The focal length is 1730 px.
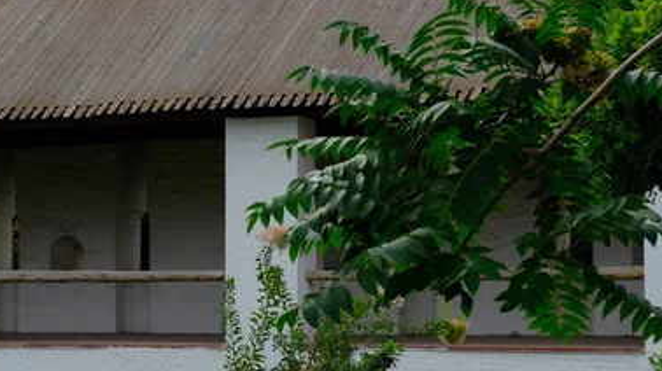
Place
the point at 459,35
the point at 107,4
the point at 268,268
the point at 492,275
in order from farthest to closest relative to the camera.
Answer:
the point at 107,4
the point at 268,268
the point at 459,35
the point at 492,275

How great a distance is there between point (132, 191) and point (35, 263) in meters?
1.40

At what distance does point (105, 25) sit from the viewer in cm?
1654

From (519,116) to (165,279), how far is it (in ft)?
37.2

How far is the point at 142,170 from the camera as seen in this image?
1944 centimetres

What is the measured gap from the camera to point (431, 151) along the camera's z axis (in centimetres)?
406

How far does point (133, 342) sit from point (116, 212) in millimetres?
4380

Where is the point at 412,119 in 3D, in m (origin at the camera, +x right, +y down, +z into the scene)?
(0.20, -0.16, 4.17)

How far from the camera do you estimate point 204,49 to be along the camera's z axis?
15473mm

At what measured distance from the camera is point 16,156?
1960cm

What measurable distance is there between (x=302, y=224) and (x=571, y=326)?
2.26 ft

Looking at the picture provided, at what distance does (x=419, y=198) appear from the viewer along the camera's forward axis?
13.5ft

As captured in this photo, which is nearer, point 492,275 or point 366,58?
point 492,275

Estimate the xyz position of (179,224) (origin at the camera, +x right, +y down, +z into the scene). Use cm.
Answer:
(-169, 44, 1927)

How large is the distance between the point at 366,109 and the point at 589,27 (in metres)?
0.75

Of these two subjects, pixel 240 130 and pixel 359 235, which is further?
pixel 240 130

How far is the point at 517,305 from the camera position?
3.92 m

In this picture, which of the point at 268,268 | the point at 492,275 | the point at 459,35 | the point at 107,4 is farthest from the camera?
the point at 107,4

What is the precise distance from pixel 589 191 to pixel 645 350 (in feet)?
31.1

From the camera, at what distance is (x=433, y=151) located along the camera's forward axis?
405 centimetres

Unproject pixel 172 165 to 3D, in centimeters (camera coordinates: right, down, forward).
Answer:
(-178, -23, 1933)

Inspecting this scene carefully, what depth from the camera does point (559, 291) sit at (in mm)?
4099

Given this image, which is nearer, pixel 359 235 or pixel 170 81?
pixel 359 235
